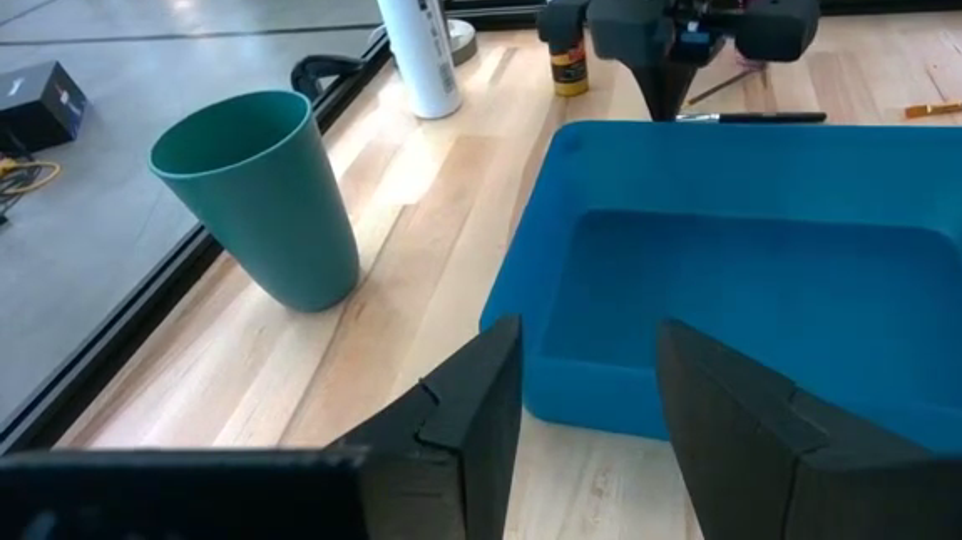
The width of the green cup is 7.7 centimetres.
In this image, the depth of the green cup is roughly 27.9 centimetres.
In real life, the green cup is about 13.1 centimetres long.
